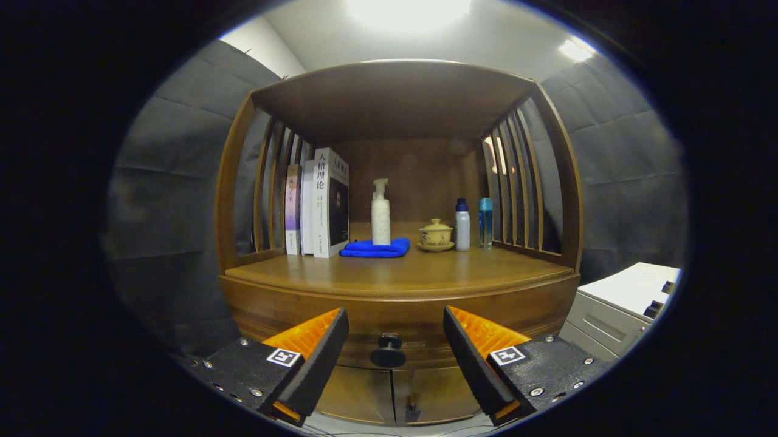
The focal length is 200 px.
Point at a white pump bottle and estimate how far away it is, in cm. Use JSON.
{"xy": [380, 214], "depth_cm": 45.1}
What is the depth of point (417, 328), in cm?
19.4
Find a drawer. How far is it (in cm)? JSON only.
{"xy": [395, 316], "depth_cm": 19.6}
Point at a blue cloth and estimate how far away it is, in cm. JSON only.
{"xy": [375, 248], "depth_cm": 40.6}
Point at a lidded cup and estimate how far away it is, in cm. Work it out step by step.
Location: (436, 233)
Edges: (420, 235), (451, 235)
Apparent size = 451 − 420 = 31 px
Actual size ≈ 7.2 cm
Depth = focal length × actual size / apparent size = 200 × 7.2 / 31 = 46.5 cm
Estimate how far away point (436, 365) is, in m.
0.19
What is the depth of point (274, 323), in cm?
20.3
